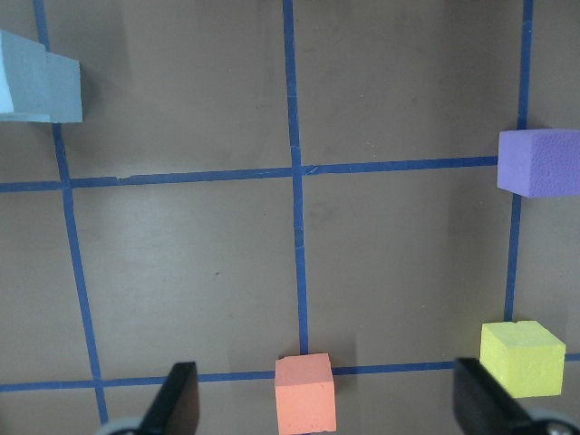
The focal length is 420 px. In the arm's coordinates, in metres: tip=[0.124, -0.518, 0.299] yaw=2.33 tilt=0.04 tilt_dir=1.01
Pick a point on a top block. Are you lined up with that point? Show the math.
Top block: at (538, 160)
Spot straight below the gripper: (300, 228)
Offset right in the picture ≈ 0.215 m
Offset up in the picture ≈ 0.069 m
Picture right, in the arm's axes = (cos(yaw), sin(yaw)) = (cos(2.33), sin(2.33)) = (-0.688, 0.725)
Picture up, in the arm's axes = (-sin(yaw), cos(yaw)) = (-0.725, -0.688)
Move = offset right * picture right + offset up * picture up = 0.215 * (-0.688, 0.725) + 0.069 * (-0.725, -0.688) = (-0.198, 0.108) m
Target = tip + move = (0.124, -0.518) + (-0.198, 0.108) = (-0.074, -0.410) m
Distance to move = sqrt((-0.198)^2 + 0.108^2) = 0.226 m
Lined up (within 0.02 m)? 0.226 >= 0.02, so no
